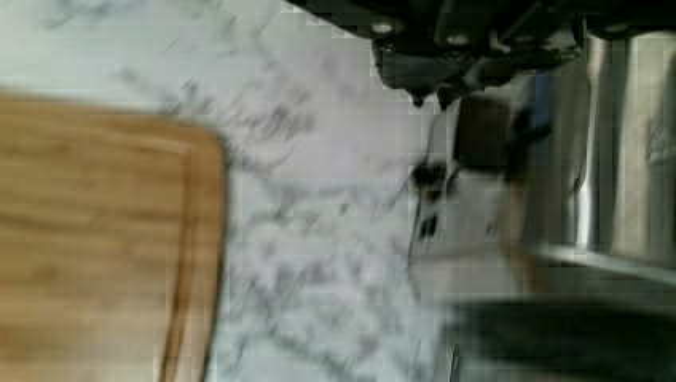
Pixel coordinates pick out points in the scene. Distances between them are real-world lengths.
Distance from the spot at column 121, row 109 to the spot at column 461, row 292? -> approximately 27.4 cm
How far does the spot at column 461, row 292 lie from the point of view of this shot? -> approximately 28.5 cm
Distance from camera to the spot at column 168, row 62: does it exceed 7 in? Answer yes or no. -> yes
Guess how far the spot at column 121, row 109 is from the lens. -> approximately 36.6 cm
